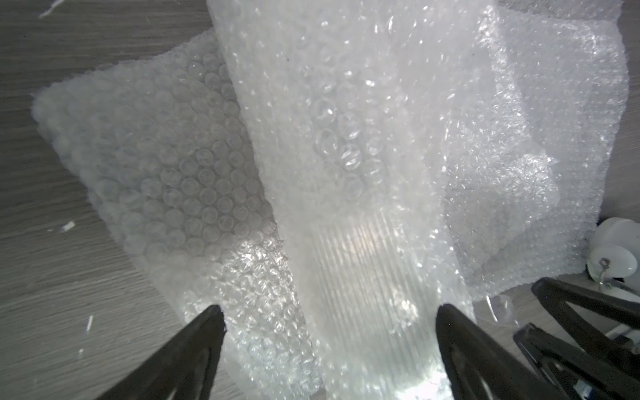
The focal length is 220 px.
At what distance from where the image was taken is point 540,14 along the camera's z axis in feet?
0.702

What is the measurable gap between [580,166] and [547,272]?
11.7 cm

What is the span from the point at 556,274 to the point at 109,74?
16.93 inches

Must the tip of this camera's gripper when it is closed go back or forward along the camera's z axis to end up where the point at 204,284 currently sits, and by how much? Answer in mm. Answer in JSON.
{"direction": "forward", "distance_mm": 45}

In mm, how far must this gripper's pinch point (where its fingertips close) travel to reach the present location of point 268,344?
96

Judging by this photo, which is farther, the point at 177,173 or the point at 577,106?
the point at 577,106

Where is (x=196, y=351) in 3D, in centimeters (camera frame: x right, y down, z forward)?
(-4.5, 5.2, 7.7)

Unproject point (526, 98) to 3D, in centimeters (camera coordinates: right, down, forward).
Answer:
(19.3, -8.4, 21.5)

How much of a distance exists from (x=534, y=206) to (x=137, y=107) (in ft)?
1.006

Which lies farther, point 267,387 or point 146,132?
point 267,387

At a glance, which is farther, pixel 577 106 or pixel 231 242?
pixel 577 106

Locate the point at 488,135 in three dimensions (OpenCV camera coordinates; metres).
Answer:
(0.129, -0.042, 0.178)

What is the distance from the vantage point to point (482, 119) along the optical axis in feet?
0.576

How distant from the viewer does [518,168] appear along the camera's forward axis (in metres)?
0.187

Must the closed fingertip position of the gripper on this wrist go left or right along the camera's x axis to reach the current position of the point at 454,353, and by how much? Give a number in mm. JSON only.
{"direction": "right", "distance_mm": 47}

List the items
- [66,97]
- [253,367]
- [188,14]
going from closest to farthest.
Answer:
[66,97]
[188,14]
[253,367]

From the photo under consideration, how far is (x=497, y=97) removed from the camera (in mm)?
177

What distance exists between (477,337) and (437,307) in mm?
37

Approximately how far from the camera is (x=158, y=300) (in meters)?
0.143

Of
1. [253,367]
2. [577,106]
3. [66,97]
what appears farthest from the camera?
[577,106]

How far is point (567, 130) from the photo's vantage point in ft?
0.780

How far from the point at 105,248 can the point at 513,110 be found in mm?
301

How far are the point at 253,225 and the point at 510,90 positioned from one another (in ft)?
0.732

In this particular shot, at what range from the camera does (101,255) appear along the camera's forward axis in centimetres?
13.3

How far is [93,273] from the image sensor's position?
5.22 inches

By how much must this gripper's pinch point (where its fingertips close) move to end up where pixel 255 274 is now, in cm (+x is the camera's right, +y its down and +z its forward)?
(-5.0, 0.4, 6.2)

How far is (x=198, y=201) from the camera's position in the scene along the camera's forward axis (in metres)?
0.137
